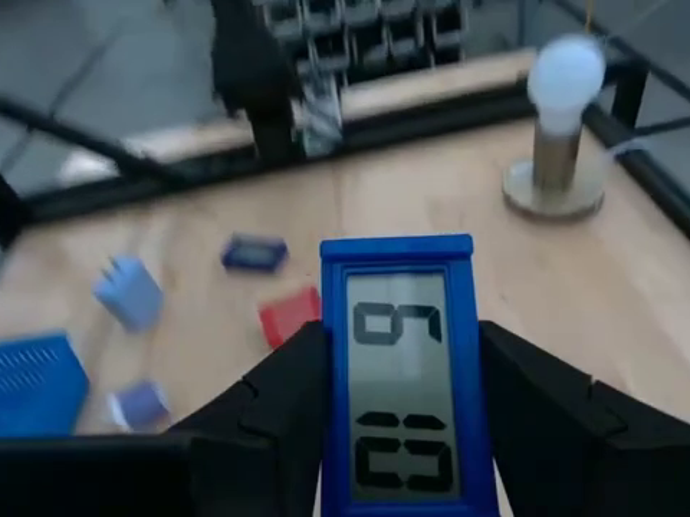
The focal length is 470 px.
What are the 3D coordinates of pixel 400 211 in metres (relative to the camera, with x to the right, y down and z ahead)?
(0.060, -0.050, 0.501)

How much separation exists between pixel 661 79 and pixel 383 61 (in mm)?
1279

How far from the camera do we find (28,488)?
3.6 centimetres

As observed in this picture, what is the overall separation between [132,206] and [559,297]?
20.57 inches

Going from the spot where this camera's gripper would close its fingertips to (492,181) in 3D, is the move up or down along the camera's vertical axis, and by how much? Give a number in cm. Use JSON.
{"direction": "up", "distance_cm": 10.3}

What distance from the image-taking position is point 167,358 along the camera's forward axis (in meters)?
0.43

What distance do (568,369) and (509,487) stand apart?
2.4 cm

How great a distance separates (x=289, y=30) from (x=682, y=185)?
1.92 m

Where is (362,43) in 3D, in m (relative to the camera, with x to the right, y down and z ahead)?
(0.080, -0.958, 2.064)

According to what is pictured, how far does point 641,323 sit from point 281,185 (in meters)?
0.41

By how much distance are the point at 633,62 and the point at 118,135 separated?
8.783 feet

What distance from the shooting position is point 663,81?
6.770ft

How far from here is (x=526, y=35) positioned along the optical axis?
2392 millimetres

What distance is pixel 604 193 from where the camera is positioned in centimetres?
45.1

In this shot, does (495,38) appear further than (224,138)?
Yes

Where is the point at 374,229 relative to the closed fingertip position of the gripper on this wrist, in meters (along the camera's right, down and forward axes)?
(0.018, -0.050, 0.380)

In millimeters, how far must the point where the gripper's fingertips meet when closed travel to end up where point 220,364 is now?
331

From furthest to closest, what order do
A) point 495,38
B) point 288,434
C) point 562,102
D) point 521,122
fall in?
point 495,38 → point 521,122 → point 562,102 → point 288,434

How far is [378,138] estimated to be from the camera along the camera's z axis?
57.9cm

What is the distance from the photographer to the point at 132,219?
59.7 cm

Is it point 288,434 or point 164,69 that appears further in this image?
point 164,69

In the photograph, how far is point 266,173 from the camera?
0.60 meters

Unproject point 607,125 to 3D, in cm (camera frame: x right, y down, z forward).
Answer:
(28.8, -14.6, 50.1)

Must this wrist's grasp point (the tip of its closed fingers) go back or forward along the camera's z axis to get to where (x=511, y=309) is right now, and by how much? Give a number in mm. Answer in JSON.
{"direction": "forward", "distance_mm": 277}

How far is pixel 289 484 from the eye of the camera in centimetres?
6.6

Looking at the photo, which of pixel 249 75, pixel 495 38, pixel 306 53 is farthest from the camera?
pixel 495 38
